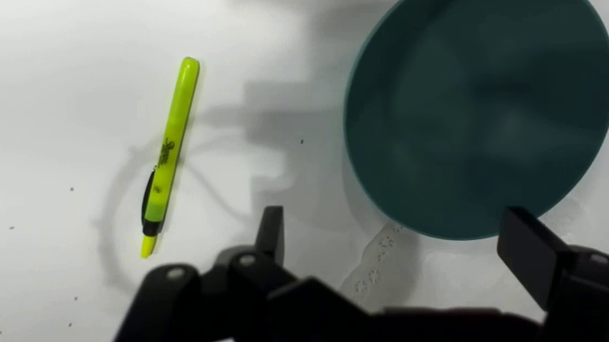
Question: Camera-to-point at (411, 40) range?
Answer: 11.6 inches

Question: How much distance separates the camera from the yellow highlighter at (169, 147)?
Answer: 12.0 inches

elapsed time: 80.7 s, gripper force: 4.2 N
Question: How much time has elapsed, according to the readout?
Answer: The elapsed time is 80.7 s.

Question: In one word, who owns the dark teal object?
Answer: Unknown

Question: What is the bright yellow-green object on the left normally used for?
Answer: It is normally used for marking or highlighting text.

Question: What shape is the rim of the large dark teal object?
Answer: Round

